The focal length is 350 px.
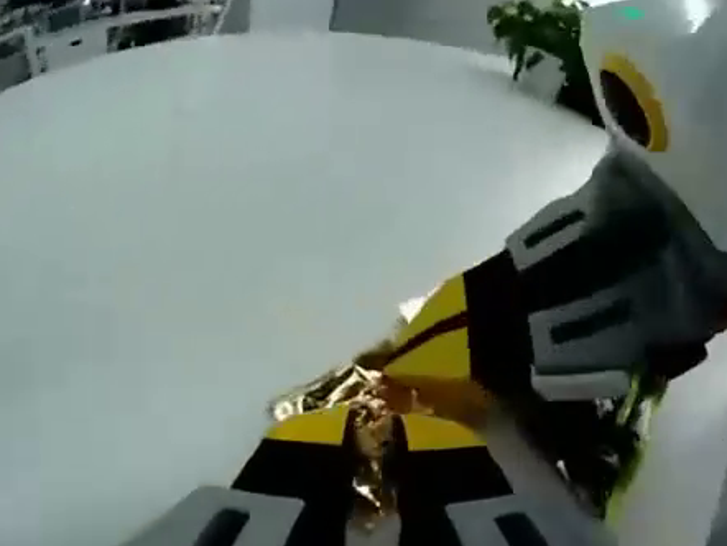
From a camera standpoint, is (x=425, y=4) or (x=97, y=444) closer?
(x=97, y=444)

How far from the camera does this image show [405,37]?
8.151 ft

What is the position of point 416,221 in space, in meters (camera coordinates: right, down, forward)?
(0.037, -0.036, 0.237)

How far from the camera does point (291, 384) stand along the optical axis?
0.463 feet

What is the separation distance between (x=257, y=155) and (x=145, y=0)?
3.093 meters

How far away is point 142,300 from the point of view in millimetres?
153

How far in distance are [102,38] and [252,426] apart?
2251mm

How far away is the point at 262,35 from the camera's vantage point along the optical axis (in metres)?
0.731

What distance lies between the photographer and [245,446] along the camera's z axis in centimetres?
11.8

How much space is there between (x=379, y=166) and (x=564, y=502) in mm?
270

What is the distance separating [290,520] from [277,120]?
345mm

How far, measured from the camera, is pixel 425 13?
2.247m

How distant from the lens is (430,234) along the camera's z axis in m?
0.229

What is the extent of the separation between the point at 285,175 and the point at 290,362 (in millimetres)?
156

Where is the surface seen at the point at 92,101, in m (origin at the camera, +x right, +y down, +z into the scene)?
(-0.379, -0.233, 0.331)

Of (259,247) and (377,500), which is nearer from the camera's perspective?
(377,500)

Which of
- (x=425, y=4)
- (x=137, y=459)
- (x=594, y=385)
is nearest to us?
(x=594, y=385)

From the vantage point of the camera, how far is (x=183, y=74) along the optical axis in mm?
419

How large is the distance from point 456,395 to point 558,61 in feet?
2.991

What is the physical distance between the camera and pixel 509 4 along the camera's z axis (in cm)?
67.9

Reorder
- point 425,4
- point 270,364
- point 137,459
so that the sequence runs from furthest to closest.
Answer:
1. point 425,4
2. point 270,364
3. point 137,459

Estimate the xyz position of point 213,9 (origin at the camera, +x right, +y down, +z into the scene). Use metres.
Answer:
(-0.990, -1.707, 1.631)

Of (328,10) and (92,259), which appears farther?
(328,10)
